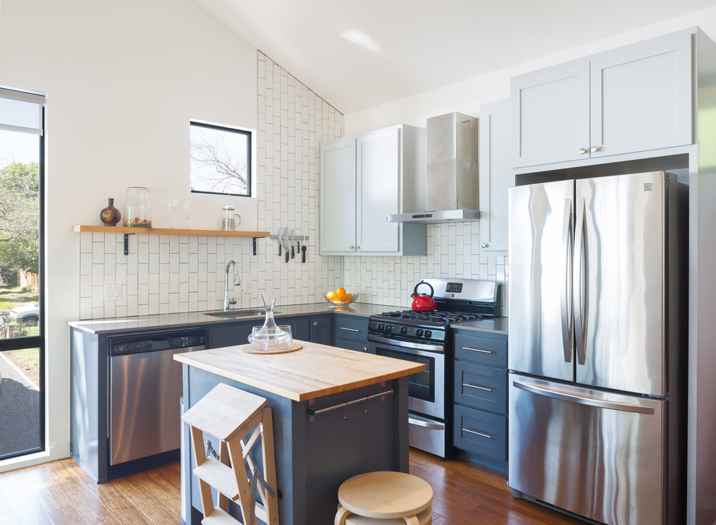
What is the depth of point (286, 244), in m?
4.859
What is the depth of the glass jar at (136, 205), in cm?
379.9
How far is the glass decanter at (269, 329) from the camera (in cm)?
258.0
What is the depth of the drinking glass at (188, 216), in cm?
410.2
